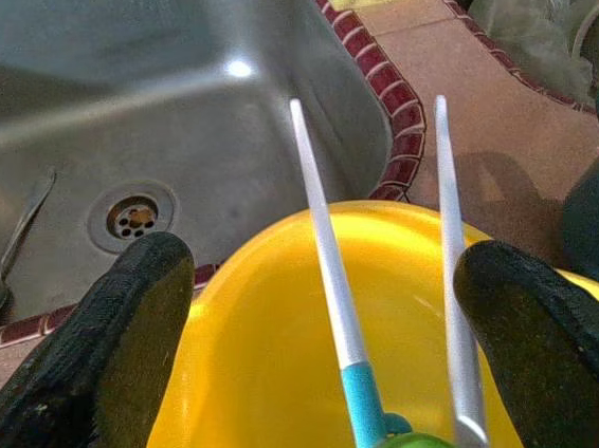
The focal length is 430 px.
(1) which of the spot at (503, 125) and the spot at (209, 350) does the camera see from farther away
Answer in JSON.
Solution: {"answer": "spot at (503, 125)"}
(2) At what distance from the camera does the spot at (308, 64) appear? Report lengths in cm. Answer in JSON.
Solution: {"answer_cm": 37.5}
(3) Which of these two is further from the camera: the spot at (486, 349), the spot at (236, 84)? Answer in JSON.
Solution: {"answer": "spot at (236, 84)"}
(4) Checking: how far is the spot at (406, 61) from my camera right now? Report lengths in cm. Answer in JSON.
Solution: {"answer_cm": 26.9}
(5) what depth is the spot at (203, 172) at
Report lengths in cm. Answer in JSON.
Solution: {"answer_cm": 42.9}
(6) How far does the spot at (406, 61) sit from the spot at (203, 172)? Report lengths in cm. Answer in JSON.
Solution: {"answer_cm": 23.5}
